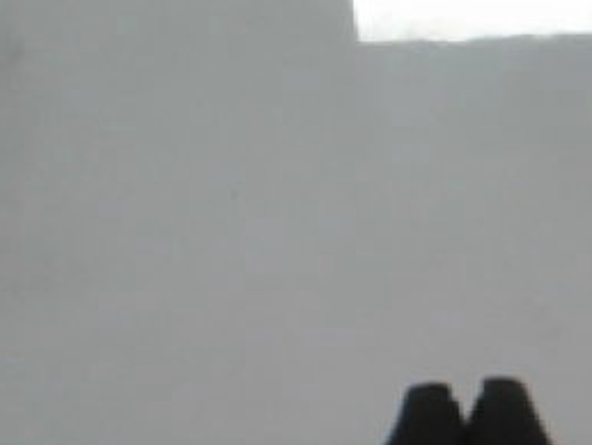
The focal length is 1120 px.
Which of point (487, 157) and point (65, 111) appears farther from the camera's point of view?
point (65, 111)

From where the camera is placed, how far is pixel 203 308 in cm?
30.4

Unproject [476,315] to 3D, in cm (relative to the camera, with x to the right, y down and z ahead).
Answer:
(4.6, 2.4, 28.5)

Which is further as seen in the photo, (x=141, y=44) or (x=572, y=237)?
(x=141, y=44)

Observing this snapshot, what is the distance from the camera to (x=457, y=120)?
0.30 m

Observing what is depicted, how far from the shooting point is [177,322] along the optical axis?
11.99 inches

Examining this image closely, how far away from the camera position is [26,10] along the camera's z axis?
0.34 metres

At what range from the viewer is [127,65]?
32.9 cm

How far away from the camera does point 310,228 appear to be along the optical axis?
30.3 cm

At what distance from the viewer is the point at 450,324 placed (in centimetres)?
28.7

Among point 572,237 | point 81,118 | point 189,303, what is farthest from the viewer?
point 81,118

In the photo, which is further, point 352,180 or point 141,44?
point 141,44

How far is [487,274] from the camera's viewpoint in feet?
0.94

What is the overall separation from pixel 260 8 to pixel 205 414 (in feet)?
0.37

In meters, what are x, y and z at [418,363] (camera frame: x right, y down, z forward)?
(0.031, 0.036, 0.286)

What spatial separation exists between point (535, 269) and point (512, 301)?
0.034 ft

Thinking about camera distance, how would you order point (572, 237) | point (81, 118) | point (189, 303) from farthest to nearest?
point (81, 118), point (189, 303), point (572, 237)

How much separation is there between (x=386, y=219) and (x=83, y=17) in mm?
110

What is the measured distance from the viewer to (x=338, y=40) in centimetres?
31.6

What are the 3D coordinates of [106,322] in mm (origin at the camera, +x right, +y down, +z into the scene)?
(-49, 26, 310)

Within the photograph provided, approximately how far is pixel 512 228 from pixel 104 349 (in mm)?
111

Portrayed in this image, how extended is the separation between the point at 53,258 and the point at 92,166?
0.03 meters

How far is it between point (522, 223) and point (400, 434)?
0.20 m
